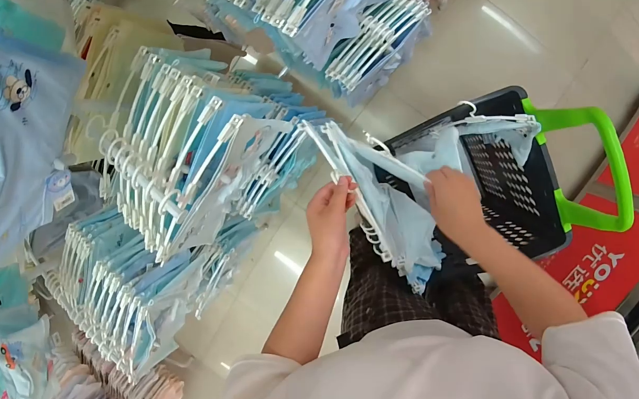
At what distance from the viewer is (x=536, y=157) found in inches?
23.67

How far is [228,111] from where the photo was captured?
0.44 m

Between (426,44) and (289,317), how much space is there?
1230 millimetres

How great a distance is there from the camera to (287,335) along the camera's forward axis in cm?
39.8

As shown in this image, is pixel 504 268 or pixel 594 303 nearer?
pixel 504 268

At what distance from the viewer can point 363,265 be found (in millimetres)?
948

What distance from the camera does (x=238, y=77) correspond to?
2.398 ft

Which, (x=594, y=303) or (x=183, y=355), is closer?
(x=594, y=303)

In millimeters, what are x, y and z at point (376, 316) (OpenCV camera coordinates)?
(108, 232, 599)

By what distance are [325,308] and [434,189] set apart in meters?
0.23

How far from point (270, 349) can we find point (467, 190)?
356 mm

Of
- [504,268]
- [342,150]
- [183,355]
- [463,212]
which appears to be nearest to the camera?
[504,268]

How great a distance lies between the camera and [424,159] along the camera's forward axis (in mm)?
611

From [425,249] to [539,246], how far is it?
301 millimetres

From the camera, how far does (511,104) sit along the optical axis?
0.60 meters

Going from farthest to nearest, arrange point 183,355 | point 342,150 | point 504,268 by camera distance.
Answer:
point 183,355 > point 342,150 > point 504,268

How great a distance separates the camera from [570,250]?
86.3cm

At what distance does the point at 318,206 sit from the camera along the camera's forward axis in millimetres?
461

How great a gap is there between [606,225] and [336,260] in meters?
0.49

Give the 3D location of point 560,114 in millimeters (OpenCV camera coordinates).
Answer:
(432, -172, 455)

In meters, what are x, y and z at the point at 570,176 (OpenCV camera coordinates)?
(1.096, -0.133, 1.111)

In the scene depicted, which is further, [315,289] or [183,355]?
[183,355]

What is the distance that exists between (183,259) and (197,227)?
0.538ft
